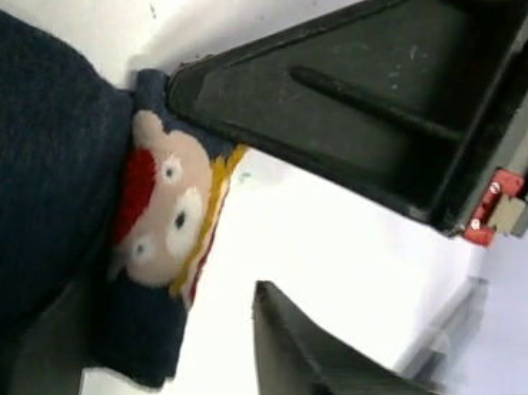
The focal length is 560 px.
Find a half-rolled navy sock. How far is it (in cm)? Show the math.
Position in the image: (178, 171)
Opposite edges: (147, 387), (189, 124)
Apparent span = √((189 − 147)² + (387 − 124)²) = 266 px
Physical span ≈ 7.3 cm
Depth = focal length × physical span ÷ apparent span = 560 × 7.3 ÷ 266 = 15.4 cm
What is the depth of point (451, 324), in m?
0.622
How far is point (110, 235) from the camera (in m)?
0.154
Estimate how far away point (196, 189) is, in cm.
15.3
